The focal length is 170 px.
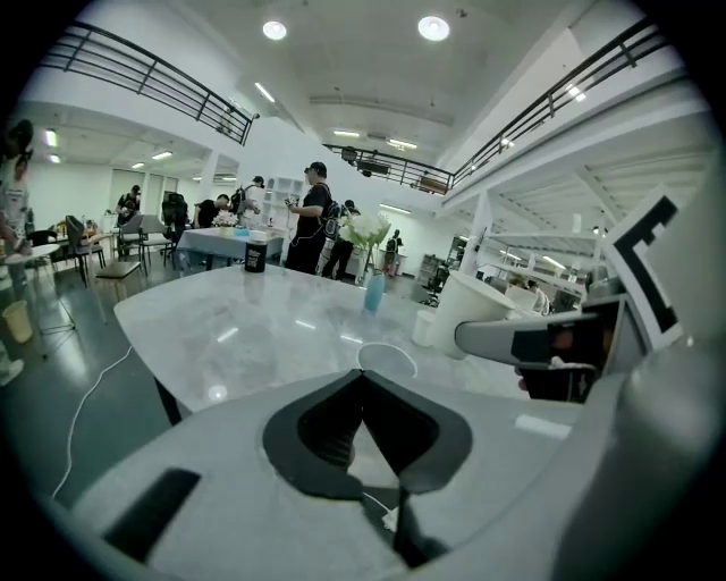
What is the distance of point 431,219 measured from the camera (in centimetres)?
504.7

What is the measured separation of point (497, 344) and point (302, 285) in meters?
0.611

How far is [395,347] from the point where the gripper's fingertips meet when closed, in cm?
12.5

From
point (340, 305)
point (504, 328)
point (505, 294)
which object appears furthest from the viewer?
point (505, 294)

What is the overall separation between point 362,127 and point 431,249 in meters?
4.702

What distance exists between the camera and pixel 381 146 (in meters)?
4.765

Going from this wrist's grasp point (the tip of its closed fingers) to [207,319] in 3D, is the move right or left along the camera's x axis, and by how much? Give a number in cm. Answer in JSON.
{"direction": "left", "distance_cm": 33.0}

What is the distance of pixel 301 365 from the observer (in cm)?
25.9

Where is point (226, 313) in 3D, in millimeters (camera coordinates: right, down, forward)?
(-304, 63, 318)

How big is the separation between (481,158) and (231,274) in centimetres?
491.6

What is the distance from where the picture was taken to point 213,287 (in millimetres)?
403

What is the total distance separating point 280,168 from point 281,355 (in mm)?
4443

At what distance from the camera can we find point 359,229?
0.471 metres

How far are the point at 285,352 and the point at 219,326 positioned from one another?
0.151 meters

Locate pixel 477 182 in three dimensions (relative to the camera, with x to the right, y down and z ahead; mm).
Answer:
(2241, -2045, 2710)

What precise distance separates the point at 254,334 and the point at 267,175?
4.477 m

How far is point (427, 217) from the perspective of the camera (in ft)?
16.568

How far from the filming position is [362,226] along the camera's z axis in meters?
0.469

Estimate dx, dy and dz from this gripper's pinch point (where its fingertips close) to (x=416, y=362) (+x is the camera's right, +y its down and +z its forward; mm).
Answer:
(108, 113, 234)

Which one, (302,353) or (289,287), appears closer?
(302,353)

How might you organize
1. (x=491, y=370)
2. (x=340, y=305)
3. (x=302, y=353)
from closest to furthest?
(x=302, y=353) < (x=491, y=370) < (x=340, y=305)

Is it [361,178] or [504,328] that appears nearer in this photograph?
[504,328]

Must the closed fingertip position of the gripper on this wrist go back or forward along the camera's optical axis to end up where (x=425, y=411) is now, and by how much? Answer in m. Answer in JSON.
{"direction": "back", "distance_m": 0.051}

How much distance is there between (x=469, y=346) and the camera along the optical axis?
0.122m

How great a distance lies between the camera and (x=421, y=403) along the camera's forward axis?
6.4cm

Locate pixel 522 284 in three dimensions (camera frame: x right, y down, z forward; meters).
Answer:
(1.858, -0.016, 1.578)

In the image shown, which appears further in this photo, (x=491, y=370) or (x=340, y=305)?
(x=340, y=305)
